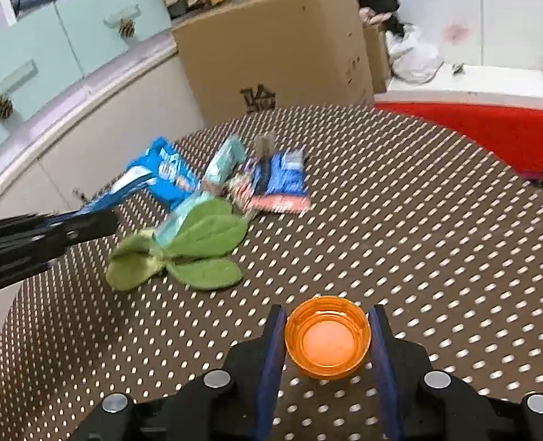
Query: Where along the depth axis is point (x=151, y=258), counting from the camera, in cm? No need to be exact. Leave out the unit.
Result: 28
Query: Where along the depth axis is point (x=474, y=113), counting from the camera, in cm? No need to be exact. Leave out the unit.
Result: 97
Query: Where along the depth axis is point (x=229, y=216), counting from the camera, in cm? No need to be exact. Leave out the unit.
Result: 29
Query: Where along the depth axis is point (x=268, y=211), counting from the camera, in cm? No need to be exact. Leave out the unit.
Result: 30
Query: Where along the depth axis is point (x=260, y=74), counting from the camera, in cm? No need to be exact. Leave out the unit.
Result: 83
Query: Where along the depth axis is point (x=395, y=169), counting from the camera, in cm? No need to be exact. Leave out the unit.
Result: 28
